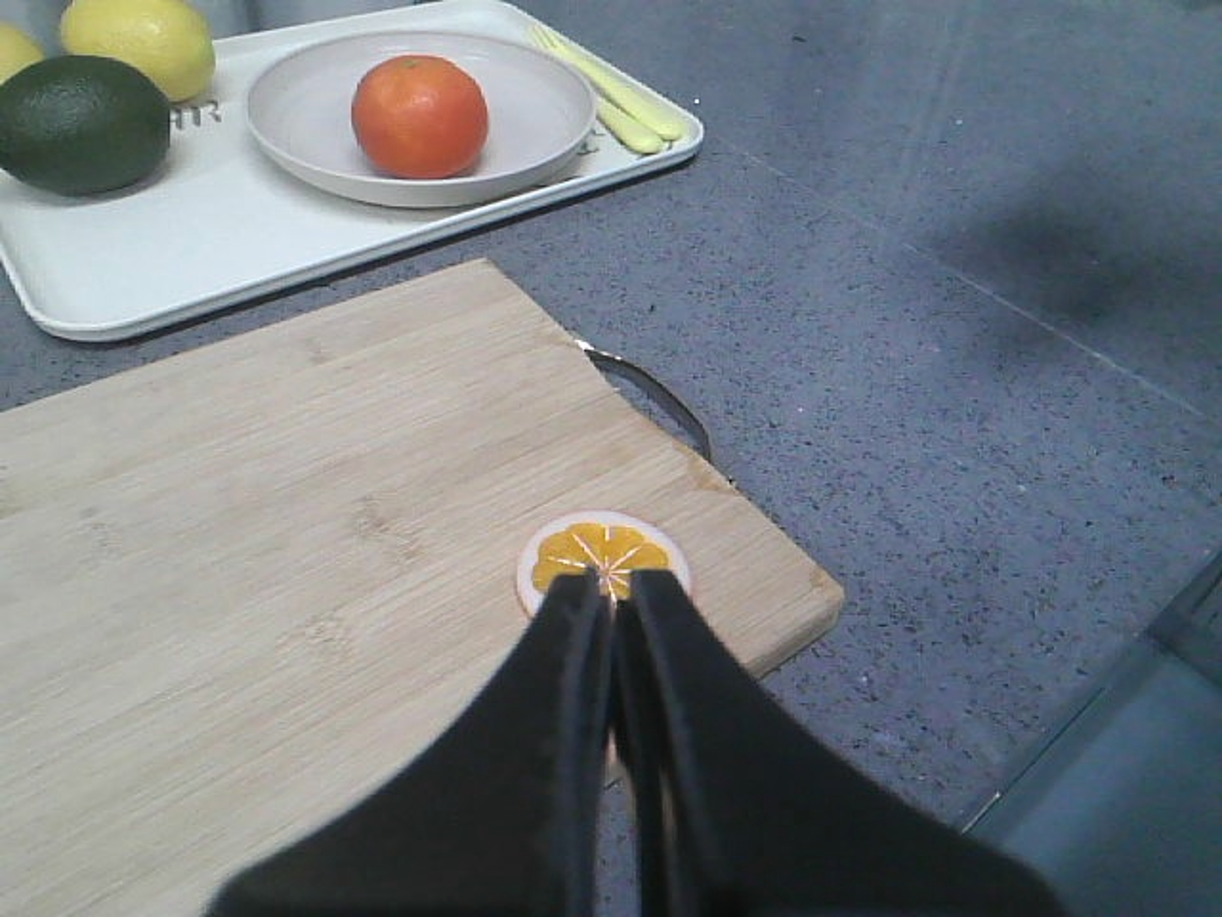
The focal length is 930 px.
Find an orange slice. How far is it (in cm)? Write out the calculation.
Location: (613, 543)
Endpoints: (518, 567), (675, 544)
Span in pixels = √((675 - 518)² + (567 - 544)²) = 159 px
Actual span ≈ 5.4 cm
Distance from the camera = focal length × actual span / span in pixels = 930 × 5.4 / 159 = 31.6 cm
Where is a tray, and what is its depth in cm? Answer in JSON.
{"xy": [226, 230], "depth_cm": 47.6}
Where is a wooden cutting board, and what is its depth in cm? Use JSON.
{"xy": [264, 530], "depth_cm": 32.3}
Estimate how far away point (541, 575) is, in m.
0.309
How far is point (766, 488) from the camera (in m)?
0.368
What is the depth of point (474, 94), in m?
0.499
